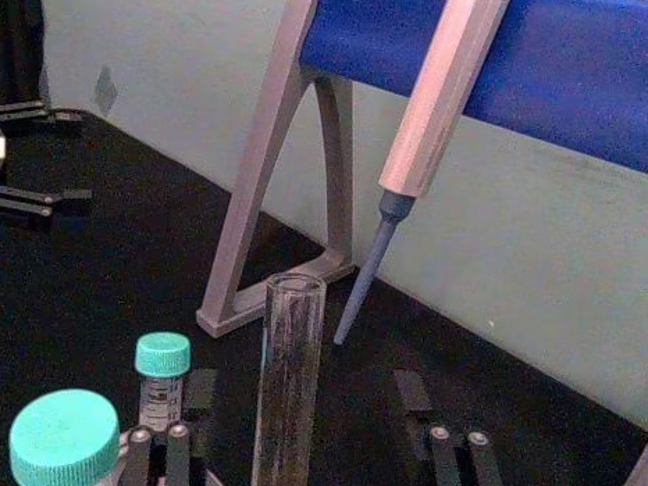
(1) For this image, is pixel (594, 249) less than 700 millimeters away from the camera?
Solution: yes
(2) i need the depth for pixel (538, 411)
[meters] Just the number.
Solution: 0.400
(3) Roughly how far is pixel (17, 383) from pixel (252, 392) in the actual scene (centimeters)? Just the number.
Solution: 15.3
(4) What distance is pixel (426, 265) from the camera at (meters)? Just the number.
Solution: 0.485
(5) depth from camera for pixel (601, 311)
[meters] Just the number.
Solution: 0.401
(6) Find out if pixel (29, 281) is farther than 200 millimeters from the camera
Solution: yes
